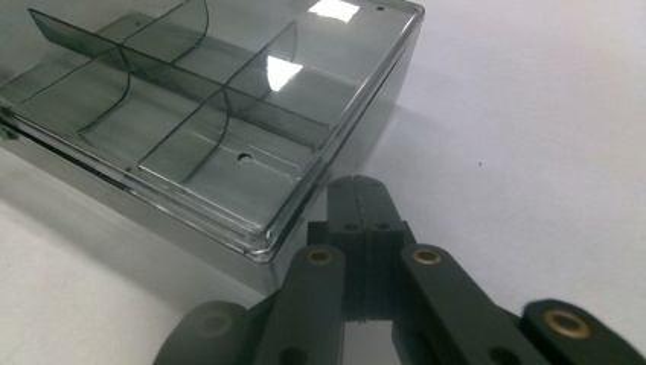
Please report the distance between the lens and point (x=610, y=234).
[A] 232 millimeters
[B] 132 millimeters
B
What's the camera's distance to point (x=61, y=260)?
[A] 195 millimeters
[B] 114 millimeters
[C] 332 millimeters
B
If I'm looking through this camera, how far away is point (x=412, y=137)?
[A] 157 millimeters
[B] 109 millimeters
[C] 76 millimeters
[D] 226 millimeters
A
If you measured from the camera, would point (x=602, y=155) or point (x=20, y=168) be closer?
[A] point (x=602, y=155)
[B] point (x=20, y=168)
B
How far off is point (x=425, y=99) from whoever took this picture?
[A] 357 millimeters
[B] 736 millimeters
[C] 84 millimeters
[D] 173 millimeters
D
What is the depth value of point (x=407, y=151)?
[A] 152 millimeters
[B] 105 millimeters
A
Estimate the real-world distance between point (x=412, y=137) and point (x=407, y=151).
9 millimeters
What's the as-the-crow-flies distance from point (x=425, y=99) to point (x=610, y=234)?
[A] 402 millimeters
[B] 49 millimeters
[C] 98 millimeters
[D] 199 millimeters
C
